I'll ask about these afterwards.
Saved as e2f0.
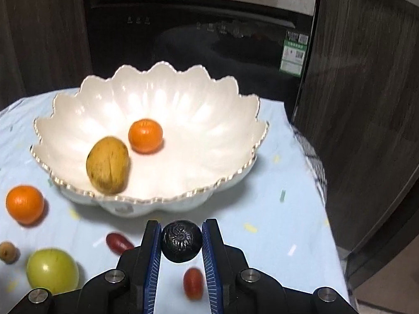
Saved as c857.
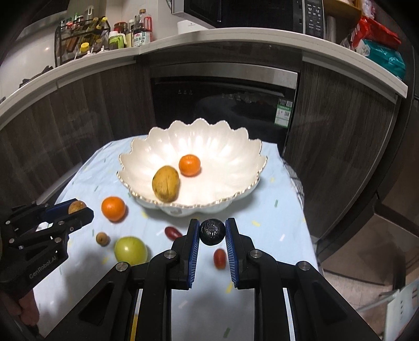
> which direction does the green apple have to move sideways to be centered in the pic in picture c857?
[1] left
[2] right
[2]
